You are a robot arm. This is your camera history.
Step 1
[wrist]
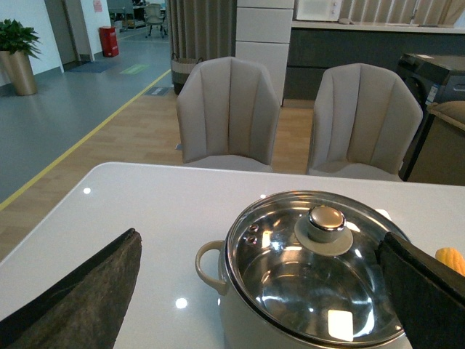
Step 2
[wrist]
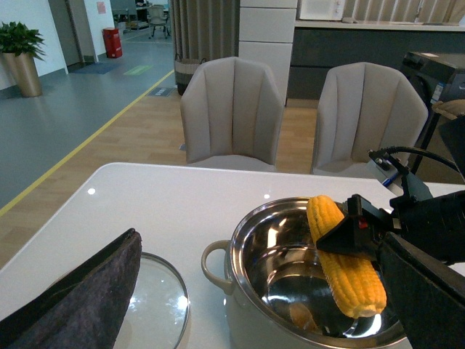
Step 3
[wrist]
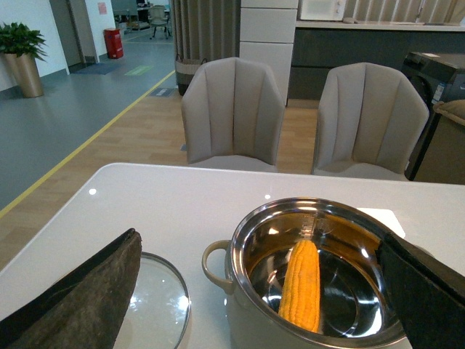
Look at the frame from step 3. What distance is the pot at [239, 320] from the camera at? around 346 mm
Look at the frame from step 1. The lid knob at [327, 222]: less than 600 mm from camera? yes
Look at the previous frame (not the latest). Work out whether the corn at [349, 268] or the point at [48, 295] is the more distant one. the corn at [349, 268]
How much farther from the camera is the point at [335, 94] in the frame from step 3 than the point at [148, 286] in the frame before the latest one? 809 mm
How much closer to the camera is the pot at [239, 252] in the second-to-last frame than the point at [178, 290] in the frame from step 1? 104 mm
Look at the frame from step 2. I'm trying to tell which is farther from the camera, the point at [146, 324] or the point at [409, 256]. the point at [146, 324]
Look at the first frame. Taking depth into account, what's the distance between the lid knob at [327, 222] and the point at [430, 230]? around 455 mm
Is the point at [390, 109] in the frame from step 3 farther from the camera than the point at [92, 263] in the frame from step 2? yes
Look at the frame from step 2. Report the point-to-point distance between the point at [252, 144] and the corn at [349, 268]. around 1229 mm
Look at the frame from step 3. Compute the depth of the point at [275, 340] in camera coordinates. around 299 mm
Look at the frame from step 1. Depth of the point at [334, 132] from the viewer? around 1384 mm
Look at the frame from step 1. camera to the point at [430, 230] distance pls around 632 mm
